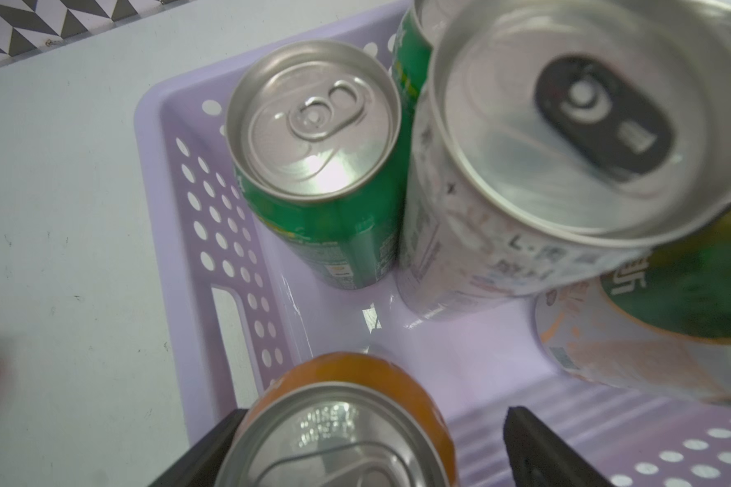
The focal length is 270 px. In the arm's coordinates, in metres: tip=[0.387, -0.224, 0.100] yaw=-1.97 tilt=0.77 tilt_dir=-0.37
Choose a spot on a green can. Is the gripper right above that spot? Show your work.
Green can: at (323, 172)
Spot straight below the gripper: (367, 415)
Gap right in the image ~ -0.012 m
Gap up in the image ~ 0.067 m
Image right, in the arm's axes = (cos(yaw), sin(yaw)) = (cos(-1.97), sin(-1.97)) = (-0.389, -0.921)
Image up, in the arm's axes = (-sin(yaw), cos(yaw)) = (0.921, -0.389)
Move = gap right * image right + gap up * image up = -0.012 * (-0.389, -0.921) + 0.067 * (0.921, -0.389) = (0.066, -0.015) m
New position = tip + move = (0.387, -0.224) + (0.066, -0.015) = (0.453, -0.239) m
Distance to move = sqrt(0.066**2 + (-0.015)**2) = 0.068 m
Lined up (within 0.02 m)? 0.068 >= 0.02, so no
